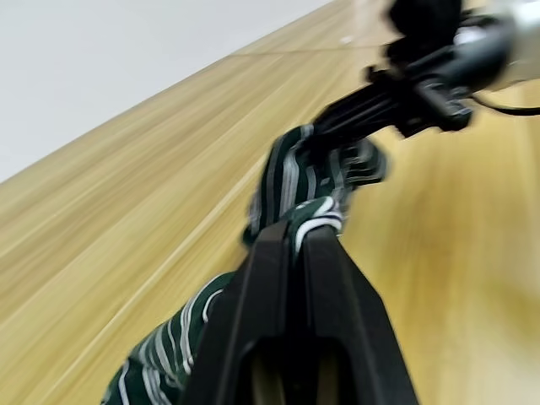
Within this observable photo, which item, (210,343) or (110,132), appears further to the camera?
(110,132)

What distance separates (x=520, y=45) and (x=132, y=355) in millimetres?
356

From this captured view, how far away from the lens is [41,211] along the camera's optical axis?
0.453 meters

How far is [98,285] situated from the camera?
0.319m

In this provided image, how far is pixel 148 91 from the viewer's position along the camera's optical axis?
0.697 metres

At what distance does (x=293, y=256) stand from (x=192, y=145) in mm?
512

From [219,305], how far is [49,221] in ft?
1.681

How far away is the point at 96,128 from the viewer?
0.700m

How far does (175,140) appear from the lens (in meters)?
0.563

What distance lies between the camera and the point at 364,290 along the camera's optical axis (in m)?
0.062

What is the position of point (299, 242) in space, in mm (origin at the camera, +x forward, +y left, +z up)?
(75, -7, -8)

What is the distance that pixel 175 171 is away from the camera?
46.9 cm

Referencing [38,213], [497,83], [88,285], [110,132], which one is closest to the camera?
[497,83]

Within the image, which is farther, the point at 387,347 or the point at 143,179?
the point at 143,179

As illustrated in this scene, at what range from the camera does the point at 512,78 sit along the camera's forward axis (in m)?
0.202

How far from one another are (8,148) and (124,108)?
0.262 metres

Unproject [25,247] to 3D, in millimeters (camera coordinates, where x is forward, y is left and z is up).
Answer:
(387, 382, -48)
